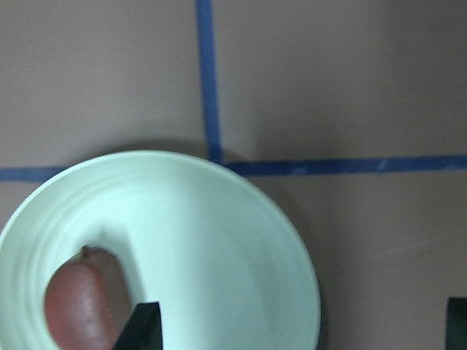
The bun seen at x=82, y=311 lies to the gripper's left.
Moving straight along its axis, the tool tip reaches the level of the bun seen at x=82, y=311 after 9.8 cm.
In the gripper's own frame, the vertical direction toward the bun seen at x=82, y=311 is down.
